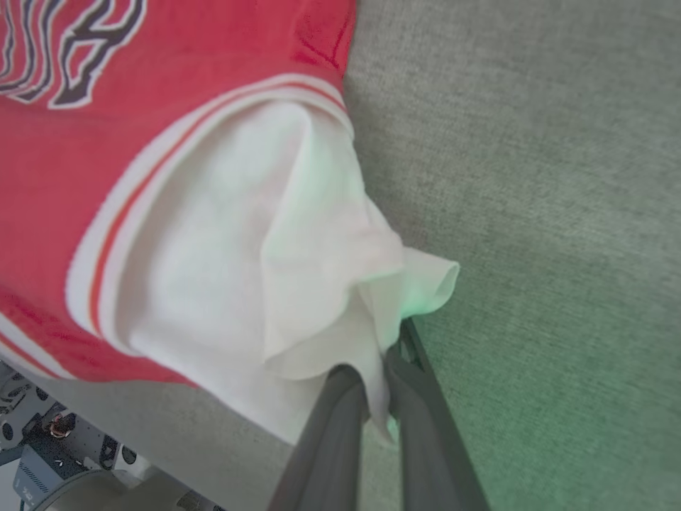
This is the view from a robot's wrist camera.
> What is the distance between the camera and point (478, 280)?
9.8 centimetres
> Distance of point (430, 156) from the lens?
10.2 centimetres
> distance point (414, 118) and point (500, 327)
6.7 centimetres
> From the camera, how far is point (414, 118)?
10.3 centimetres
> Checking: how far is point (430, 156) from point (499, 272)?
3.9 centimetres
